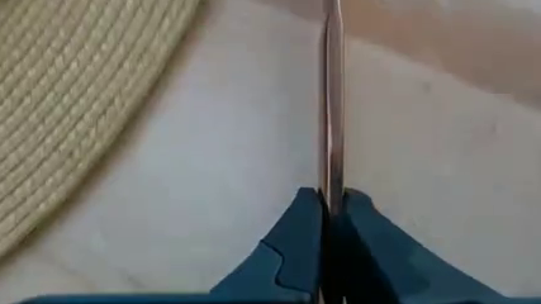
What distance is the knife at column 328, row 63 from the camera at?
About 11.6 centimeters
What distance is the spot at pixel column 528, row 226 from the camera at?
About 10.2 centimeters
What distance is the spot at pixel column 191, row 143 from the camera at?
About 12.1 centimeters
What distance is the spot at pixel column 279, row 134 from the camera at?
About 11.6 centimeters
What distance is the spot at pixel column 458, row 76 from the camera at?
About 10.9 centimeters
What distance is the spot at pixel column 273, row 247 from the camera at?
About 7.3 centimeters
